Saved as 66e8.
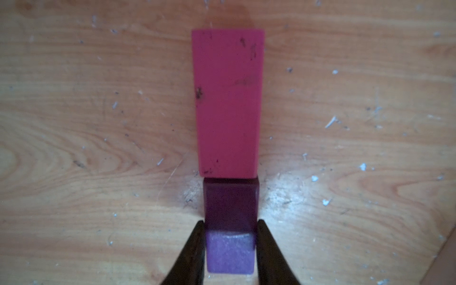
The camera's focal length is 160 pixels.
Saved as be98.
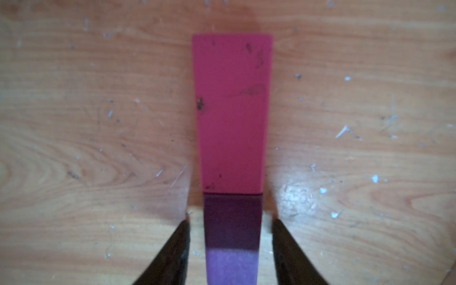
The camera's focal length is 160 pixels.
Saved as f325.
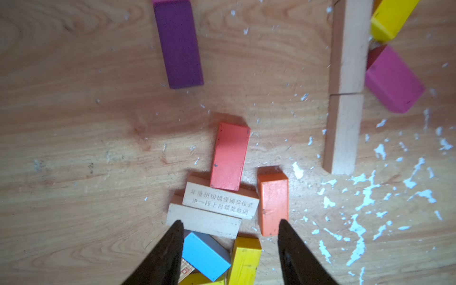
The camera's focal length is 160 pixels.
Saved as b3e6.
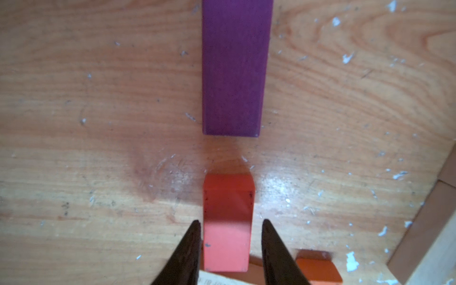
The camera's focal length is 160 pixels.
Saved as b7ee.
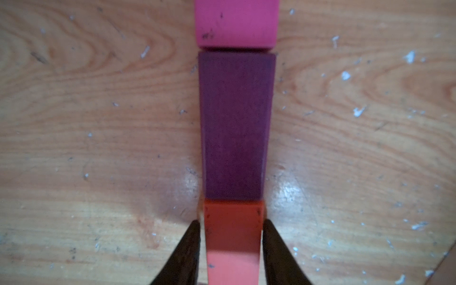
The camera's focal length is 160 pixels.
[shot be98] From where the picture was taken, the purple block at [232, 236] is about 79 mm away.
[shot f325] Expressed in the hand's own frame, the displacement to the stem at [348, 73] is 108 mm to the right, 71 mm up and 93 mm forward.
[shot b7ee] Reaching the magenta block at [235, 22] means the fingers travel 2 mm to the right, 97 mm up and 4 mm forward.
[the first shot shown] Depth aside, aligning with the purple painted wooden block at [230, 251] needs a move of 0 mm to the left and 7 mm down.
